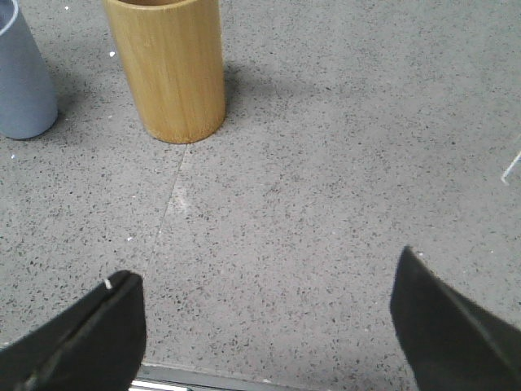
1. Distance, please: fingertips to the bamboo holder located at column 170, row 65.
8.7 inches
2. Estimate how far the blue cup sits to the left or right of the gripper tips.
7.5 inches to the left
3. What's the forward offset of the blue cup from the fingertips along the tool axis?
9.0 inches
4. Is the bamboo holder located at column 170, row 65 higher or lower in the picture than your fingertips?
higher
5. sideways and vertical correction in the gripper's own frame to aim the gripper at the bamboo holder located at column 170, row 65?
2.7 inches to the left, 2.0 inches up
